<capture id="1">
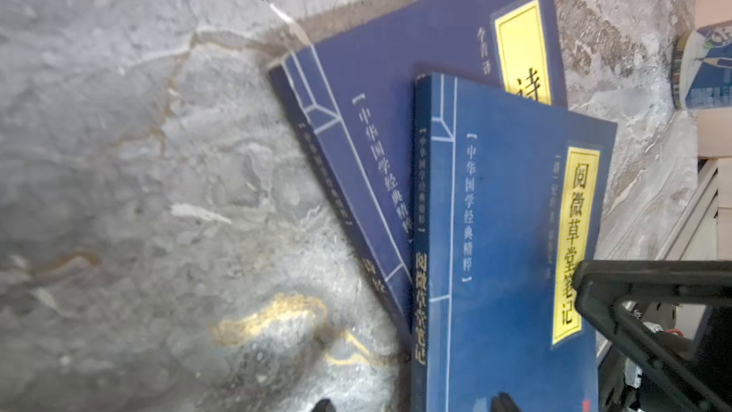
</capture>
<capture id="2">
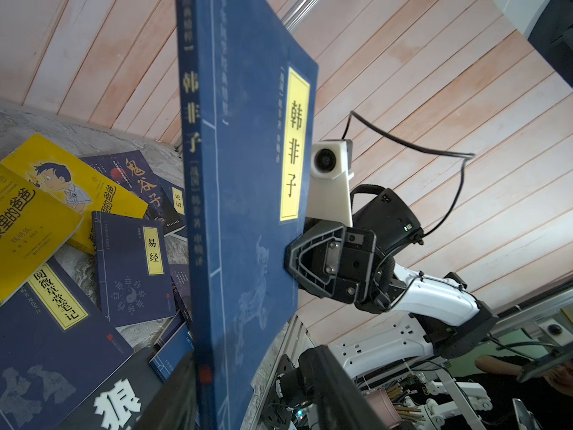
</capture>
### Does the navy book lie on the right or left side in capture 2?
left

